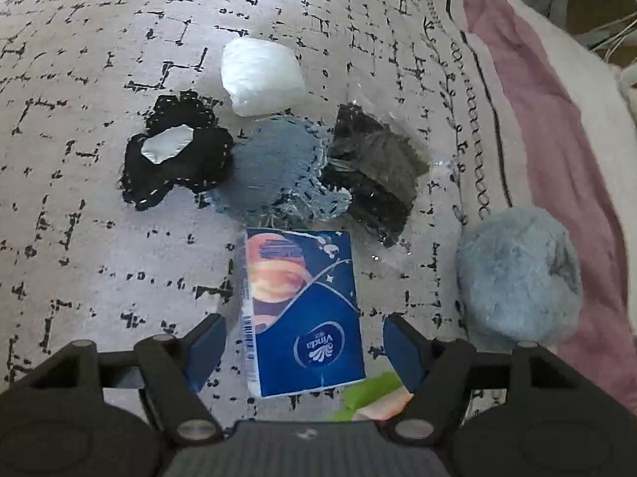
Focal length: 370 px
Compared with the black scrunchie, which side edge of the frame is the blue Vinda tissue pack @ (x=303, y=314) farther from, left or right?
Answer: Left
If the blue Vinda tissue pack @ (x=303, y=314) tows the black scrunchie behind it, which way is the pair heading in the image, left or right?
Answer: Right
Which of the blue Vinda tissue pack @ (x=303, y=314) or the black scrunchie survives longer if the picture is cropped downward from its top?
Answer: The blue Vinda tissue pack
